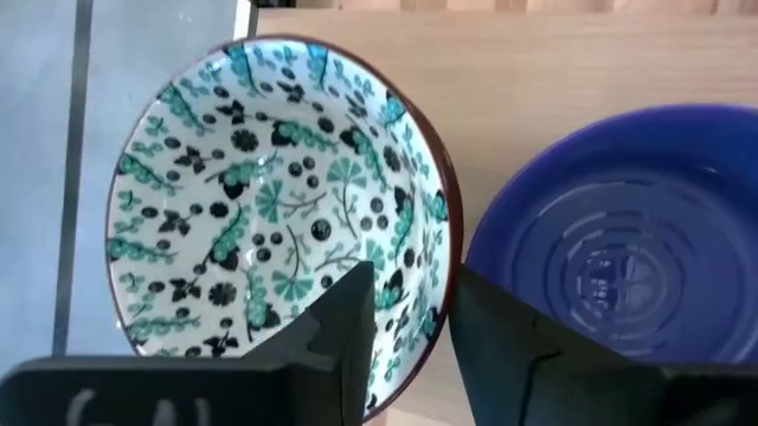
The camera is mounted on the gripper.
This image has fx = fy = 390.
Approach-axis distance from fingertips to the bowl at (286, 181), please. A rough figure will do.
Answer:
Something like 6 cm.
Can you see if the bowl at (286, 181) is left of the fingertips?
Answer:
Yes.
